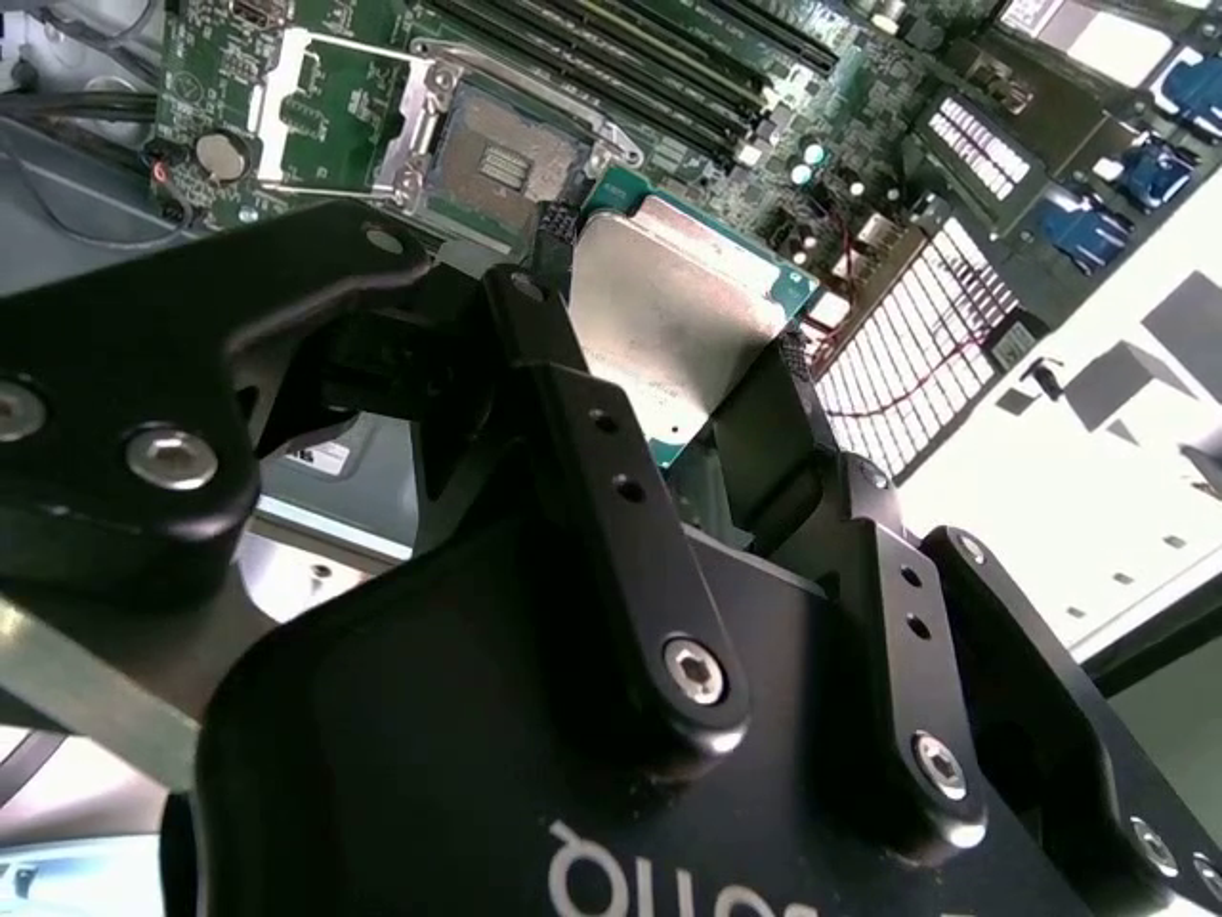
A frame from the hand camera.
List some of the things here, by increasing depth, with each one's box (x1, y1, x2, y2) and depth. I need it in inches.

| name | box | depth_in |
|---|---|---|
| black RAM slot | [432, 0, 729, 162] | 11.4 |
| black RAM slot | [548, 0, 764, 118] | 11.6 |
| black RAM slot | [496, 0, 750, 138] | 11.7 |
| green motherboard | [157, 0, 938, 252] | 12.3 |

